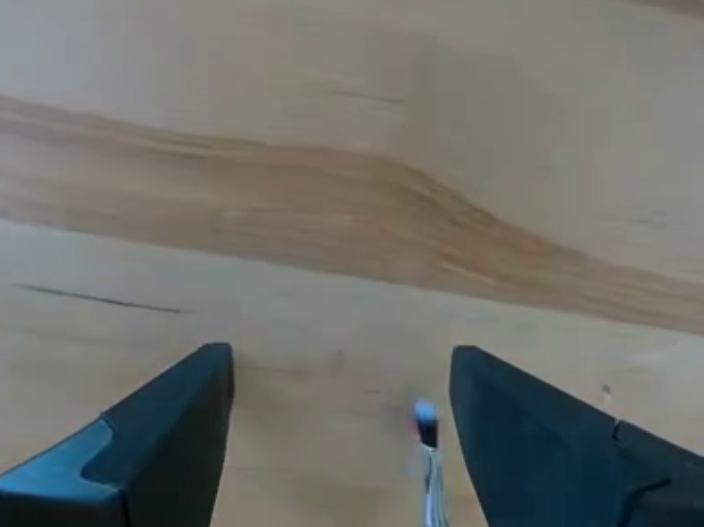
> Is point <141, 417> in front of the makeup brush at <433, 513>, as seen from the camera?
Yes
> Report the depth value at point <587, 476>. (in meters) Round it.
The camera sees point <587, 476> at a depth of 0.07 m.
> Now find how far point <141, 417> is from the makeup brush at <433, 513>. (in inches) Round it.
As the crow flies, the makeup brush at <433, 513> to point <141, 417> is 3 in.
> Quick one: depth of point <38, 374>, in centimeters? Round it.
The estimated depth of point <38, 374> from the camera is 10 cm.
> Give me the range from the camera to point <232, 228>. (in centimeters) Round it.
The z-distance from the camera to point <232, 228> is 10 cm.
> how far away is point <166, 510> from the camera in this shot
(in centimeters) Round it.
The depth of point <166, 510> is 7 cm.
